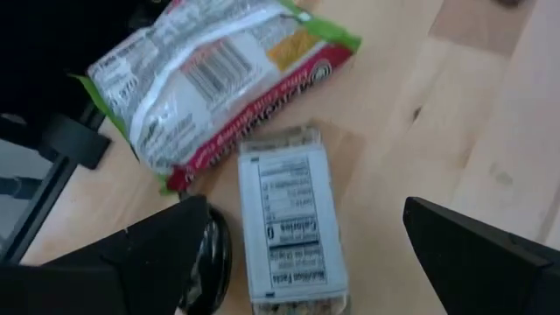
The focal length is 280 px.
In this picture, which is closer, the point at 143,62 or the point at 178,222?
the point at 178,222

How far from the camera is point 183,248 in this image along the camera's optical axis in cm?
8.7

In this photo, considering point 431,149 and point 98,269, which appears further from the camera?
point 431,149

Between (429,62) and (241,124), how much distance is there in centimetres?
11.6

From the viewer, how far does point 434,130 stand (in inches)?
6.21

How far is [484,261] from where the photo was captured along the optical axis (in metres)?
0.071

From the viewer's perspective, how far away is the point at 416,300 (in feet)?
0.463

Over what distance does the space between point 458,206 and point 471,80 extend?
7.1cm

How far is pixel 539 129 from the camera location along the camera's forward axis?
14.7 cm

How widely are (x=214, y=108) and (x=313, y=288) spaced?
96 millimetres

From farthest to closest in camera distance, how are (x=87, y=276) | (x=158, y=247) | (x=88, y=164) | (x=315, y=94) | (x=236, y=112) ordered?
(x=88, y=164) → (x=315, y=94) → (x=236, y=112) → (x=158, y=247) → (x=87, y=276)

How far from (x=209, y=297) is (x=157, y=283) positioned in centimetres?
7.5

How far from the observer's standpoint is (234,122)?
15.4 cm

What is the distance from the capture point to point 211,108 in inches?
5.72

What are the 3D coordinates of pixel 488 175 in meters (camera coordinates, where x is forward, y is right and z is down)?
(0.147, 0.109, 0.009)

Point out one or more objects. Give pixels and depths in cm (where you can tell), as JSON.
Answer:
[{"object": "green-and-red ramen packet", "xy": [218, 79], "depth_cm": 14.6}, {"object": "small clear snack packet", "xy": [293, 228]}, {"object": "dark spoon", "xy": [211, 258], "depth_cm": 14.5}]

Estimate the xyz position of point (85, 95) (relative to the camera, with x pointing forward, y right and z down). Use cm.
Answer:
(21.4, -14.8, -4.8)

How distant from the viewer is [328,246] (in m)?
0.116
